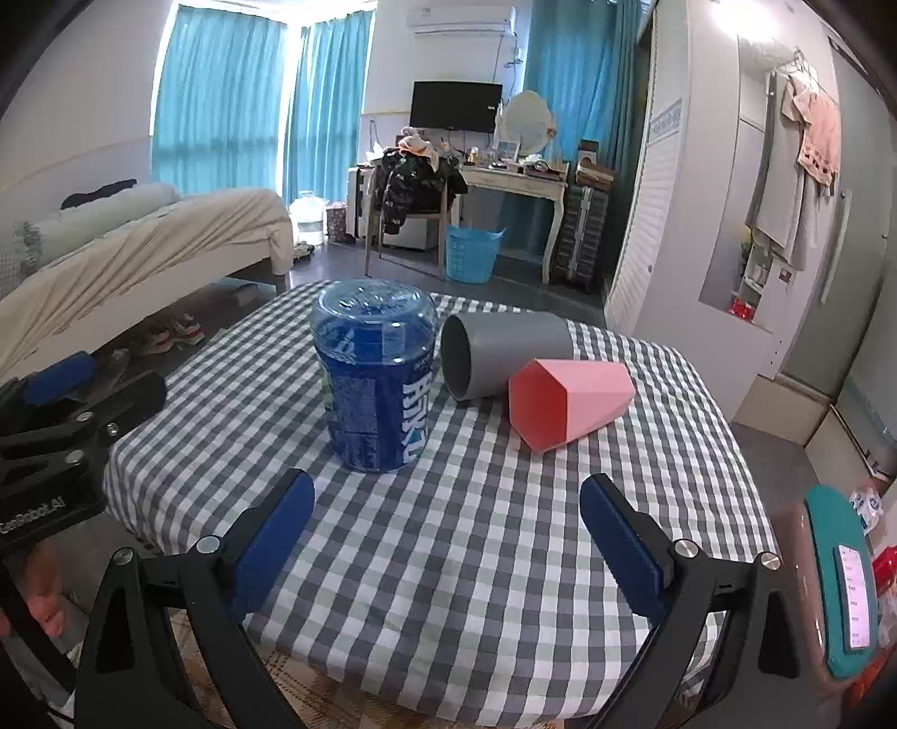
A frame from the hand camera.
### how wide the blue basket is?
The blue basket is roughly 30.2 cm across.

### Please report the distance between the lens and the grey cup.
The z-distance from the camera to the grey cup is 25.5 cm.

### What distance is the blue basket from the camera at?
The depth of the blue basket is 194.1 cm.

